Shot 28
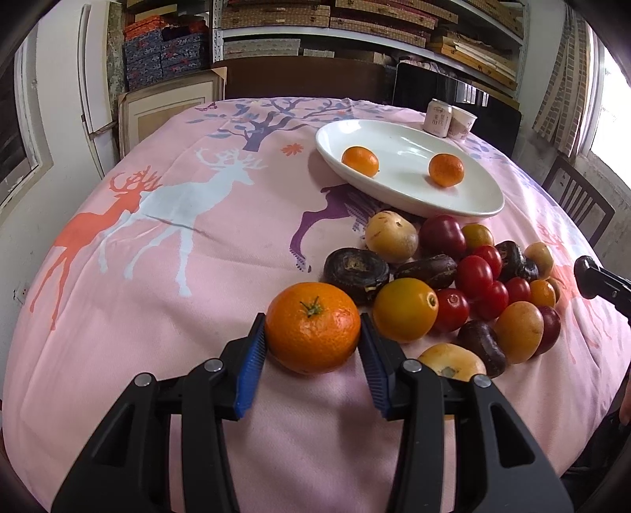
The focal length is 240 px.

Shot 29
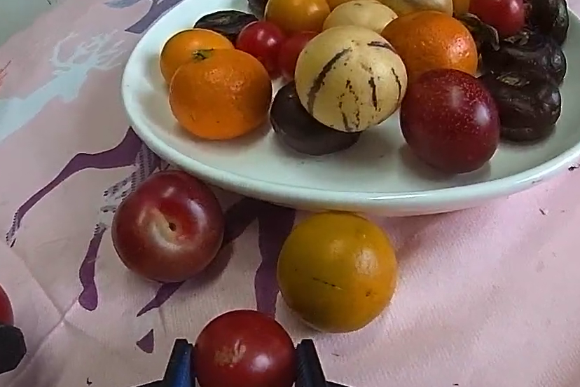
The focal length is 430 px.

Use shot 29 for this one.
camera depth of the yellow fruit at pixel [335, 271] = 121 mm.
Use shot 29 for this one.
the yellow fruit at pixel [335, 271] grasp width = 36 mm.
